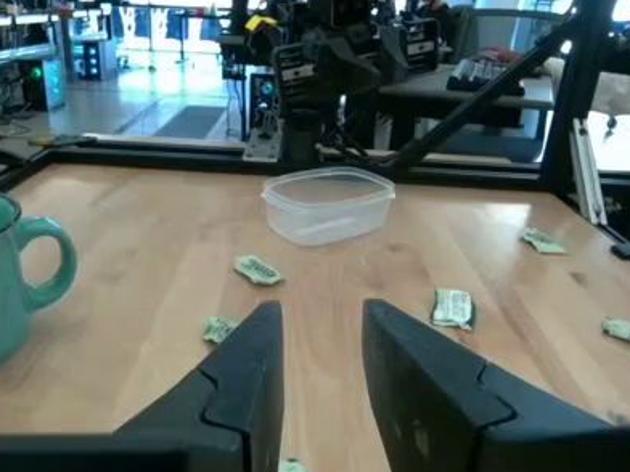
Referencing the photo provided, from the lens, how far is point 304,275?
0.486m

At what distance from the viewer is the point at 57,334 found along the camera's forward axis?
0.369m

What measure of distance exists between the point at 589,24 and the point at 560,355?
18.73 inches

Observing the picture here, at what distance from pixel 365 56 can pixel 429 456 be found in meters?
0.536

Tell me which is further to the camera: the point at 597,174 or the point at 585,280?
the point at 597,174

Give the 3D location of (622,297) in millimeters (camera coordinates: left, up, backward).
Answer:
(-284, -57, -506)

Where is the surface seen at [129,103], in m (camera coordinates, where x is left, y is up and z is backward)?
(1.569, 1.120, -4.246)

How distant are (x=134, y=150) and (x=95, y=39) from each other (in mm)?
4118

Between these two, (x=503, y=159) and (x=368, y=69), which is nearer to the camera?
(x=368, y=69)

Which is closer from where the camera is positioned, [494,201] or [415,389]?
[415,389]

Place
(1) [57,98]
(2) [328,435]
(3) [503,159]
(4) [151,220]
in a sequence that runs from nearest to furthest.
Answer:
(2) [328,435] < (4) [151,220] < (3) [503,159] < (1) [57,98]

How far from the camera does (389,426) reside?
0.301ft

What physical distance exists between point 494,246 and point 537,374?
0.226m

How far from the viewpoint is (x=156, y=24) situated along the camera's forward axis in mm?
4306

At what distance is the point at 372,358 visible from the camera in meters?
0.099

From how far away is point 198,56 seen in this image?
4469 mm

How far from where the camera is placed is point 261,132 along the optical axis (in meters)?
0.855

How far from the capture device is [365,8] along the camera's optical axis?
1.809 ft

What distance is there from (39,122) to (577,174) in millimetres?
3917

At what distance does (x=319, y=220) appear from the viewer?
0.537 m

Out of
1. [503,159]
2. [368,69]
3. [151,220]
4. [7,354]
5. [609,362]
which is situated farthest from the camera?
[503,159]

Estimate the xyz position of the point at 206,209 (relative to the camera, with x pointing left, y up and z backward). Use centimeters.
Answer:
(13.1, 3.2, -61.9)

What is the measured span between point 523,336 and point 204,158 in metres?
0.503
